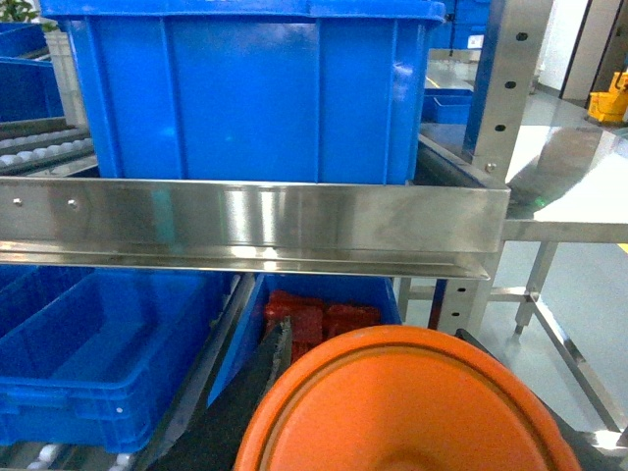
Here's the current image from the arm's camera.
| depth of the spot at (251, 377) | 6.4 centimeters. |
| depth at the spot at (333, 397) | 6.4 centimeters. |
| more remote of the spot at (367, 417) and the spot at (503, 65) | The spot at (503, 65). |
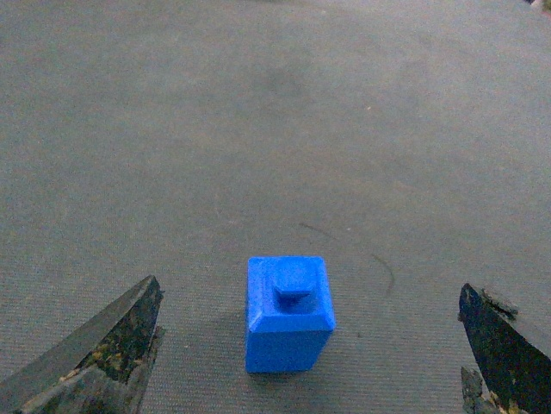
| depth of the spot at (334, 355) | 23.7 centimeters. |
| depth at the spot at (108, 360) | 7.2 centimeters. |
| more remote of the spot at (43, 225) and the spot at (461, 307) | The spot at (43, 225). |
